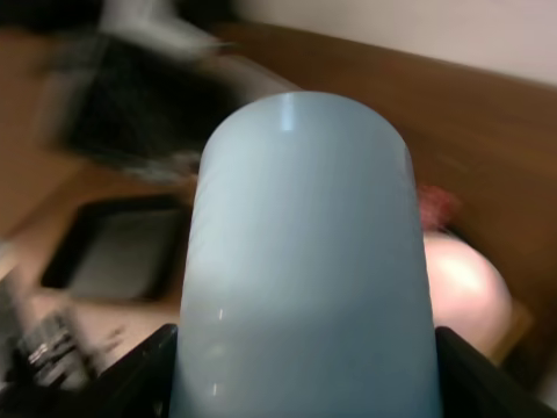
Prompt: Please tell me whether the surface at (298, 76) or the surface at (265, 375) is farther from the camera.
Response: The surface at (298, 76)

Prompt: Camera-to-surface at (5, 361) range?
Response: 0.409m

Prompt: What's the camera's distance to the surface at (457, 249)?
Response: 0.394m

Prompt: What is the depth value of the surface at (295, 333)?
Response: 0.065m

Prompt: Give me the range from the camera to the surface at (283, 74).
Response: 0.803m

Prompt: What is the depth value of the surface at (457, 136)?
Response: 0.537m

